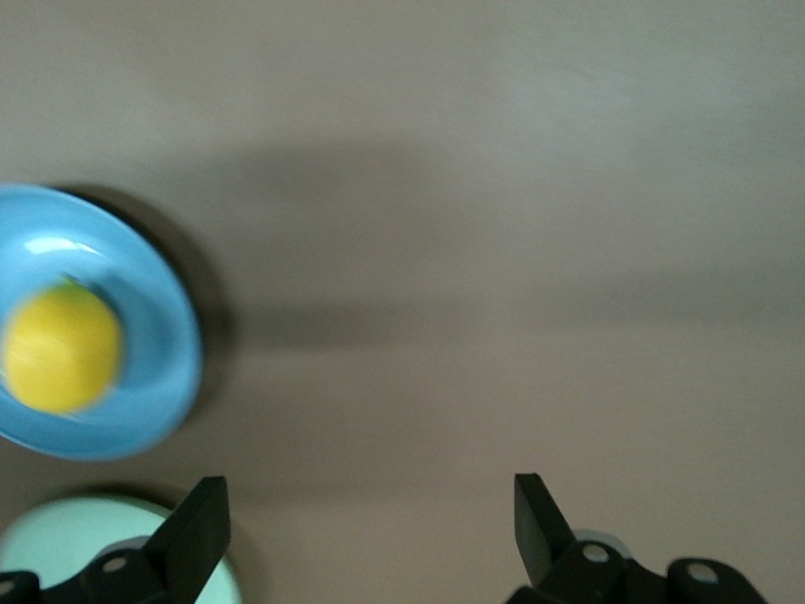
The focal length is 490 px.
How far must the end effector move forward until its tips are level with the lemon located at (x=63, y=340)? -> Close to 143 millimeters.
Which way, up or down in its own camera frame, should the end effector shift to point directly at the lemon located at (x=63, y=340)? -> Up, in the camera frame.
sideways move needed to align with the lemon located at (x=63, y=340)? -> 202 millimeters to the left, roughly.
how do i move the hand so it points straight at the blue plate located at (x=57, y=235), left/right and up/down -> That's 221 millimeters to the left and 86 millimeters up.
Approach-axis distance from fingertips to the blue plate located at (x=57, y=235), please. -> Around 172 millimeters to go.
